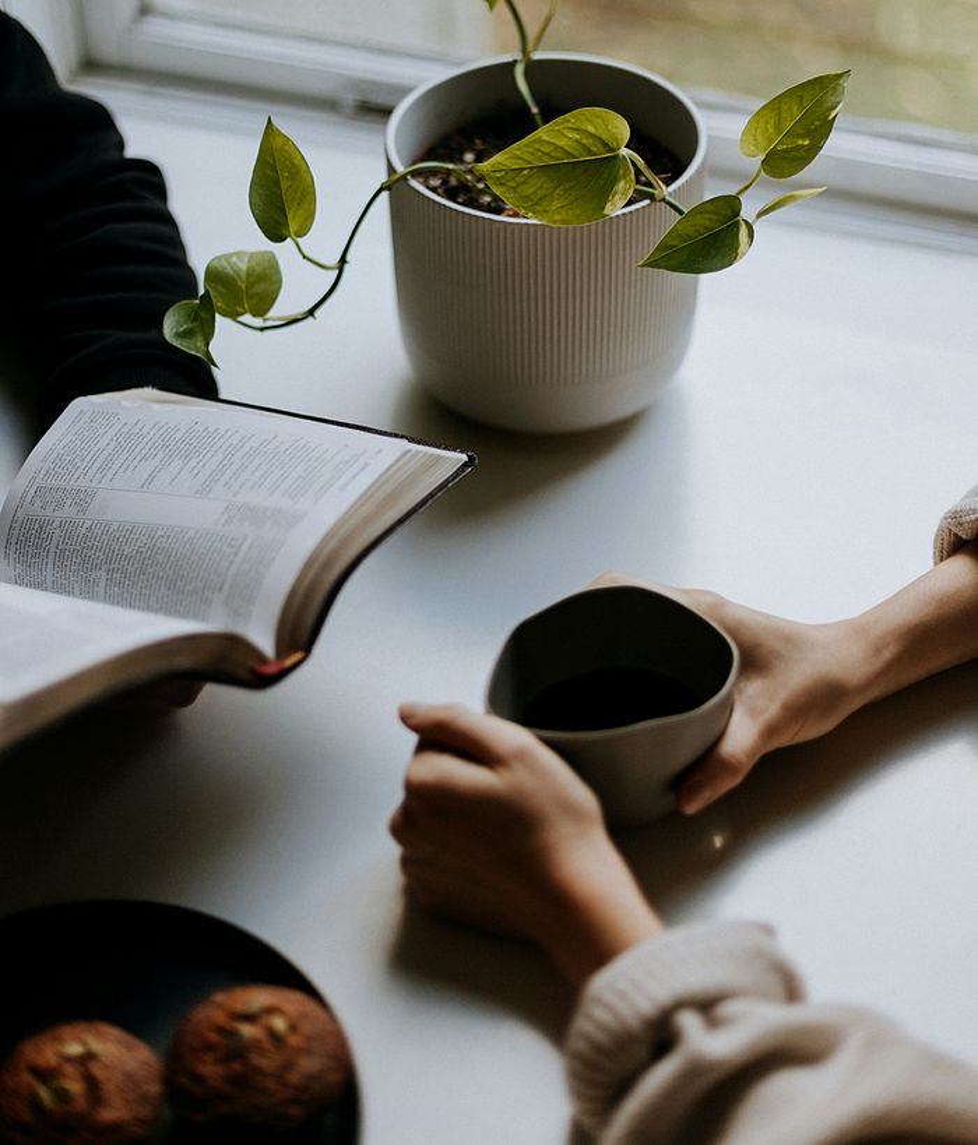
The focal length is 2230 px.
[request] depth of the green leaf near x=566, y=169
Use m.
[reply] 0.926 meters from the camera.
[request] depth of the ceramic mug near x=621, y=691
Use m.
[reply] 0.885 meters from the camera.
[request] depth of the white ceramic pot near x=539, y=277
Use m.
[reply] 0.988 meters from the camera.
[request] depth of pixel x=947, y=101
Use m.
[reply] 1.343 meters from the camera.
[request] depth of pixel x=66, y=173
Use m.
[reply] 1.121 meters from the camera.
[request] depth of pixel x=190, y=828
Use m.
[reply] 0.896 meters from the camera.
